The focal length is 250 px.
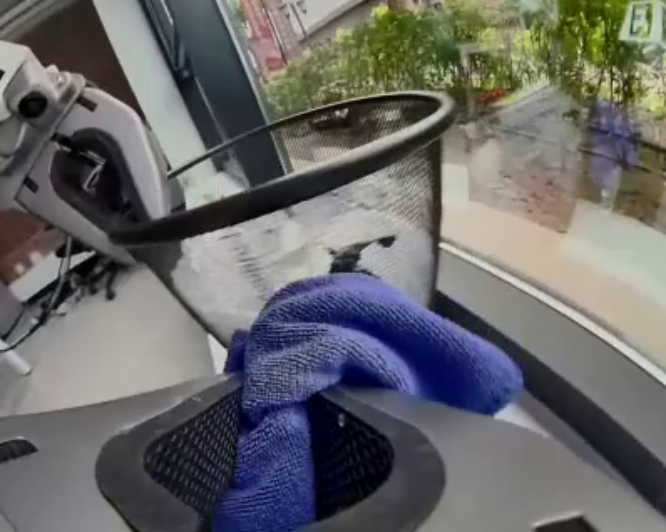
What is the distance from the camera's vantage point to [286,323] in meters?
0.098

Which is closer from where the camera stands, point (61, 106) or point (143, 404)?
point (143, 404)

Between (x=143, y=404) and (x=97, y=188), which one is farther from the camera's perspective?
(x=97, y=188)

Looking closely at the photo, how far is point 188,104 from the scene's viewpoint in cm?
104.4

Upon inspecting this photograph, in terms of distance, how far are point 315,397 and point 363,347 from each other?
2.6cm

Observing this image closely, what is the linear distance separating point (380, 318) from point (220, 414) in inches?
2.72

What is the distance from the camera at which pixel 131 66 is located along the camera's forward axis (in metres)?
0.782

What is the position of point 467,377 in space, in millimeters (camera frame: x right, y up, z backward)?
(52, -42, -92)

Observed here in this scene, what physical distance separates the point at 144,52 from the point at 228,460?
1620 mm

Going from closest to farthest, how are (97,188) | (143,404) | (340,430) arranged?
(143,404)
(340,430)
(97,188)

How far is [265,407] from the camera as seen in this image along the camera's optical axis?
87mm

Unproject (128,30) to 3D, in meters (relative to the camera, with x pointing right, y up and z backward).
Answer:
(-0.948, 1.208, -0.682)

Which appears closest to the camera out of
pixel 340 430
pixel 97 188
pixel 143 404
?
pixel 143 404

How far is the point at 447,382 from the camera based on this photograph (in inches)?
3.75

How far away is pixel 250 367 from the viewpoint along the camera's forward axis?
0.093 m

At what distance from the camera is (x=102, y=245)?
0.119 meters

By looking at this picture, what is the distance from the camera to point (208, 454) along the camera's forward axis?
0.069 metres

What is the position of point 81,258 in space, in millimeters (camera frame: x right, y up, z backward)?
(-1960, 28, -1366)

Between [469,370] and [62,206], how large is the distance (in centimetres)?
23.9

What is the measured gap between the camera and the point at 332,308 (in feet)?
0.328

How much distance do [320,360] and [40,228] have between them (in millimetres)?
2746

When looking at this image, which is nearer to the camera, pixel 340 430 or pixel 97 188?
pixel 340 430
